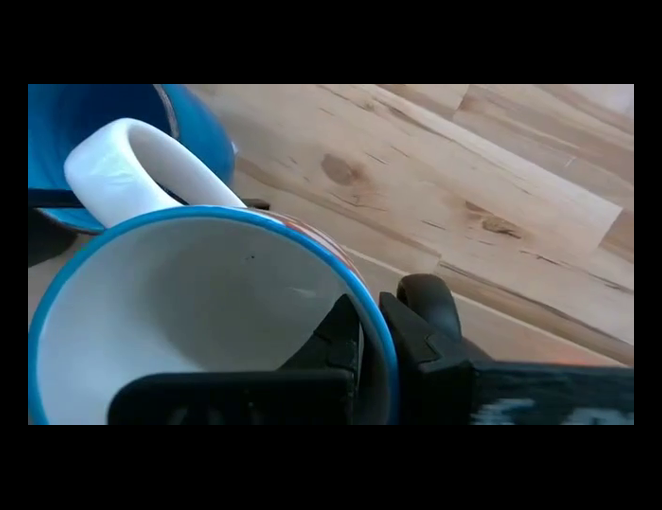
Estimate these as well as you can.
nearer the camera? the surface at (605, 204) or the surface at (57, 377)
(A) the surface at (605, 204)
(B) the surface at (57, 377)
(B)
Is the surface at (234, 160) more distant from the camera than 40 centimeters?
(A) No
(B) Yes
(A)
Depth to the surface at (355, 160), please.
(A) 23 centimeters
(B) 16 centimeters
(A)
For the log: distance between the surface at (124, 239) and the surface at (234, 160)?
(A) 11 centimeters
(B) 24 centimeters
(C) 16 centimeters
(C)
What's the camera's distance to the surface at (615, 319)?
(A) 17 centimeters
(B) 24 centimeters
(B)
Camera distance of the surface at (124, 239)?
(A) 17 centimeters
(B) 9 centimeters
(B)
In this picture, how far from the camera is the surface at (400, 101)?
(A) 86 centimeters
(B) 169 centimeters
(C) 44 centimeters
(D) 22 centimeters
(D)
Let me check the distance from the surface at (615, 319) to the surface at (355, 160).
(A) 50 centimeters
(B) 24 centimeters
(B)
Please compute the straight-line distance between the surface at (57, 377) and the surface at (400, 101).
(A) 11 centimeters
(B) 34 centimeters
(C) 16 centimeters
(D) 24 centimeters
(D)
